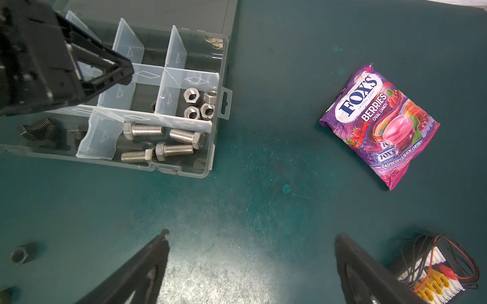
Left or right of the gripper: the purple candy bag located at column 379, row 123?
Right

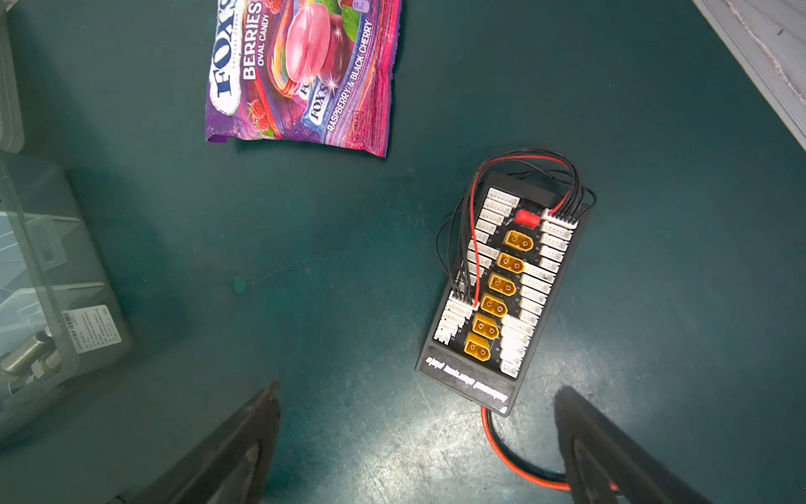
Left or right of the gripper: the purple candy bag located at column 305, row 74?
Left

